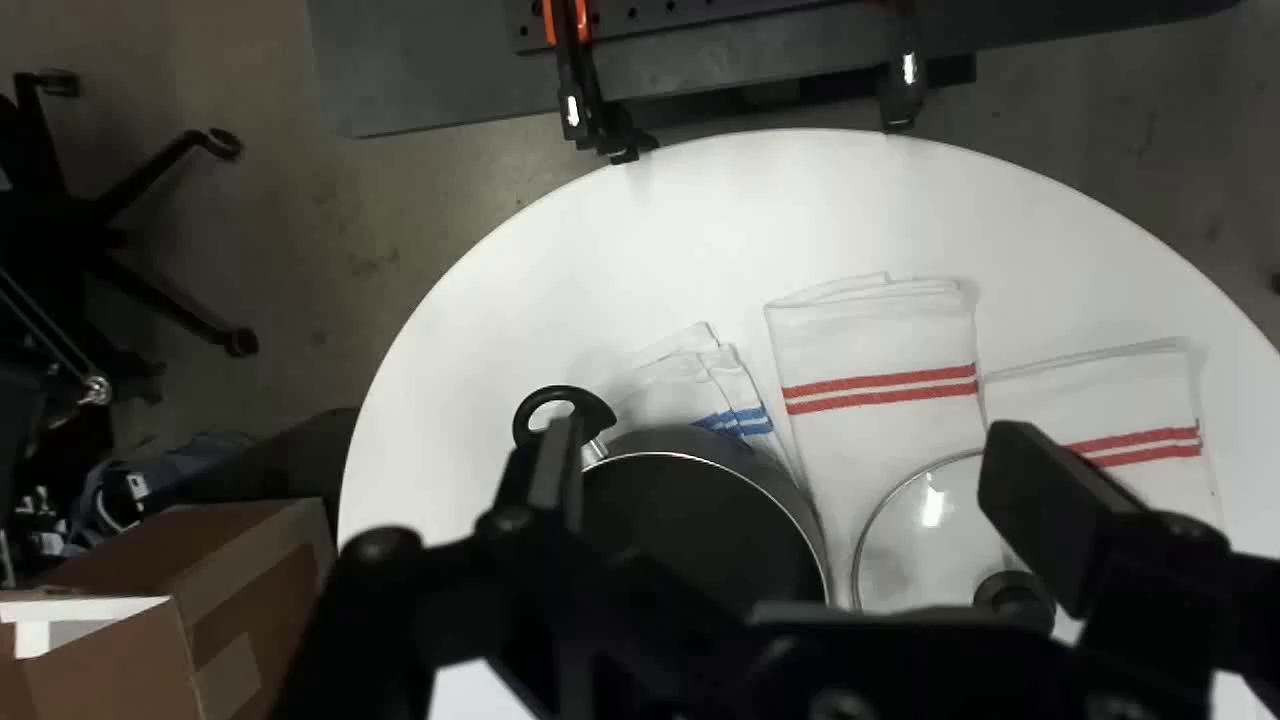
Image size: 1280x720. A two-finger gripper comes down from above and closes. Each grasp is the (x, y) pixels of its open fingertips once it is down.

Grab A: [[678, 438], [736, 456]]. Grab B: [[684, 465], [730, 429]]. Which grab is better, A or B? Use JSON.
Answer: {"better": "B", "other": "too_narrow"}

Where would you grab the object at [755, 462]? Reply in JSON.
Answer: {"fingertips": [[722, 481], [754, 436]]}

